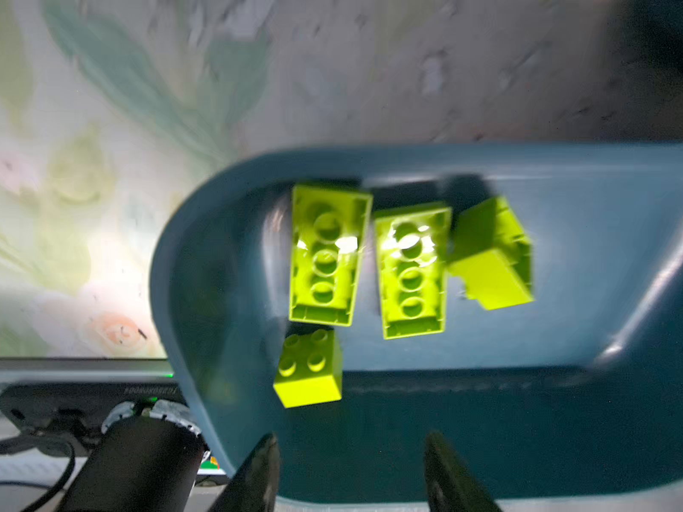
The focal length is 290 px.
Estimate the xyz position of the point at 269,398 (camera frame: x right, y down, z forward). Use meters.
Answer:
(-0.039, 0.072, 0.151)

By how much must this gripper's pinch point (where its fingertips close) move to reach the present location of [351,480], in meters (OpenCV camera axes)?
(0.003, 0.063, 0.066)

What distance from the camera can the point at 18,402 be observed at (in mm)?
179

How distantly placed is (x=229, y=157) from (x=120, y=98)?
0.041 meters

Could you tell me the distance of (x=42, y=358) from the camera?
0.594 feet

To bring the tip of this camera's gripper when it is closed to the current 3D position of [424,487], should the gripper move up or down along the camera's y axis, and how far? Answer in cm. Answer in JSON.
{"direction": "down", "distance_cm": 6.7}

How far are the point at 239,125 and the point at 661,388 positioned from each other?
0.246m

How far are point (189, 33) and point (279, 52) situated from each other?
31mm

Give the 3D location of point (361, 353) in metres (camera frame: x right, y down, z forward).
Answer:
(0.012, 0.057, 0.175)

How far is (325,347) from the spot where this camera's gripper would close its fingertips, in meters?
0.061

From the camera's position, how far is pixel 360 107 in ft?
0.386

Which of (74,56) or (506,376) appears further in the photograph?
(506,376)

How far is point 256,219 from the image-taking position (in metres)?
0.133

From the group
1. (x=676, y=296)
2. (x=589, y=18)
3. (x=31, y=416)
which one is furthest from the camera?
(x=31, y=416)

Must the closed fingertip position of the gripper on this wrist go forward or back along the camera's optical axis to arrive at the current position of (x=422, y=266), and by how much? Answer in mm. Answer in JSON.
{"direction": "forward", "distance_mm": 41}

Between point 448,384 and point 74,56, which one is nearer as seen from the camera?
point 74,56

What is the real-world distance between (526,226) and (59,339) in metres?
0.265

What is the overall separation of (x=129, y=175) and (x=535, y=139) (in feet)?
0.567

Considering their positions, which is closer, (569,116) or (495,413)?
(569,116)

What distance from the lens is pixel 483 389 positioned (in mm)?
186

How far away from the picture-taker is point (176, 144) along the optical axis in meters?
0.124

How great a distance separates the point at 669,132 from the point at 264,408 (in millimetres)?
216

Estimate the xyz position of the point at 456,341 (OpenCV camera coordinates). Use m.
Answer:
(0.072, 0.051, 0.173)

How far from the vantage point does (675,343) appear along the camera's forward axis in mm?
143

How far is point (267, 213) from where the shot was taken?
13.5cm

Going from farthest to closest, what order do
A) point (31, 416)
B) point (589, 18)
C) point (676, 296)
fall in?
point (31, 416), point (676, 296), point (589, 18)

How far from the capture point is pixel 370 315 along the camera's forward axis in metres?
0.159
